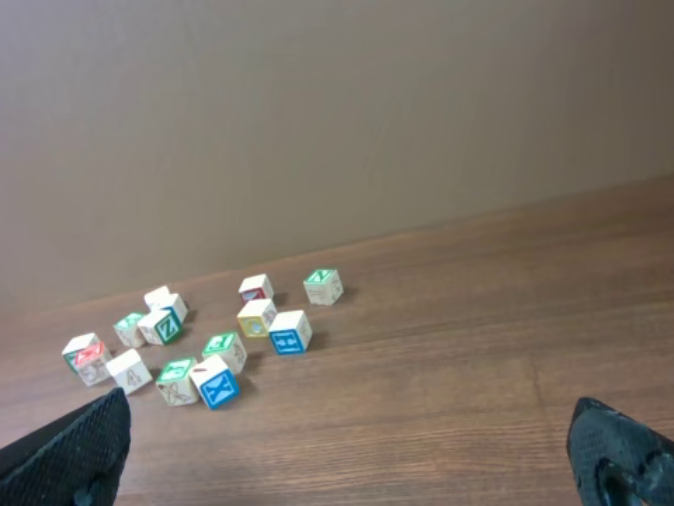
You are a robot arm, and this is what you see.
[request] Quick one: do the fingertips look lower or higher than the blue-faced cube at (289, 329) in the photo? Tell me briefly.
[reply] The fingertips are lower in the photo.
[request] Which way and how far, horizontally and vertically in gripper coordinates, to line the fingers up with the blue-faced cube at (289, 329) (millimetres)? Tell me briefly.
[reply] Shift 59 millimeters left and 179 millimeters down.
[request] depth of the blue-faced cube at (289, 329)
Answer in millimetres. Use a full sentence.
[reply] The scene depth at the blue-faced cube at (289, 329) is 438 millimeters.
